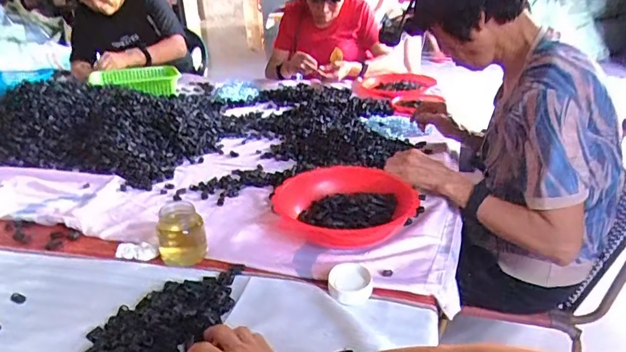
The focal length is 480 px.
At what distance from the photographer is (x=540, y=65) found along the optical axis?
0.861m

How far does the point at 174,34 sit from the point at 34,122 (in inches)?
26.78

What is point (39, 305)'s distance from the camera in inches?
26.75

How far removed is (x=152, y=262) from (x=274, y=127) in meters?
0.583

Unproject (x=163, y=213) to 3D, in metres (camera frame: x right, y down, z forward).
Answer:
(-0.237, 0.059, 0.759)

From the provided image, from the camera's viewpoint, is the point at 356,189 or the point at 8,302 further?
the point at 356,189

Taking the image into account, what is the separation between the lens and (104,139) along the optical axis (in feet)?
3.661

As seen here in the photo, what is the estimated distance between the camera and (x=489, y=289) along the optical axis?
0.930 meters

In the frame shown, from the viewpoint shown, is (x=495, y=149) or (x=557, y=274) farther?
(x=495, y=149)

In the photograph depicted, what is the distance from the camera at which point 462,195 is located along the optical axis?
2.987ft

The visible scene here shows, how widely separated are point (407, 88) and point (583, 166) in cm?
74.7

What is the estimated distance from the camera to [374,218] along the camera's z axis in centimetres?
82.6

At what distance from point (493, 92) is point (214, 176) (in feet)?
2.776

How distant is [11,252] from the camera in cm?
80.3

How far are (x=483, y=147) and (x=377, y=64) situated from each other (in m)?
0.639

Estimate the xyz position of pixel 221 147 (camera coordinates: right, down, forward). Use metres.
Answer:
(-0.220, -0.068, 1.153)

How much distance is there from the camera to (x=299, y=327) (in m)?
0.630

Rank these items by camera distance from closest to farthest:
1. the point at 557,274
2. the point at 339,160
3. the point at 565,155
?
the point at 565,155 → the point at 557,274 → the point at 339,160

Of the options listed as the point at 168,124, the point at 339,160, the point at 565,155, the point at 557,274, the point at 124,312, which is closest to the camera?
the point at 124,312

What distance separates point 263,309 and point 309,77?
102.6 cm

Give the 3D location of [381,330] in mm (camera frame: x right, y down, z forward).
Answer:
(88, 200, 619)

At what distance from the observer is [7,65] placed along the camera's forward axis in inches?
91.88

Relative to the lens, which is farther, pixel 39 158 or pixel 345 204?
pixel 39 158
